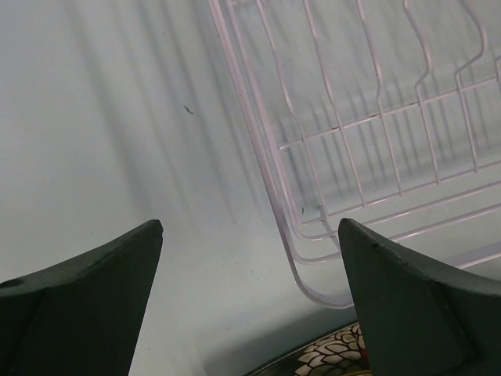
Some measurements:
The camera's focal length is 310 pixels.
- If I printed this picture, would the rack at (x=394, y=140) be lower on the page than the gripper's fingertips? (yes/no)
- No
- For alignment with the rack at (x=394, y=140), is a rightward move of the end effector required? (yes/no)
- Yes
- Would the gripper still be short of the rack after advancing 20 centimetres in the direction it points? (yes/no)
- No
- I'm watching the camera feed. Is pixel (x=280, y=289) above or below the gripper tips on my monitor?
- Below
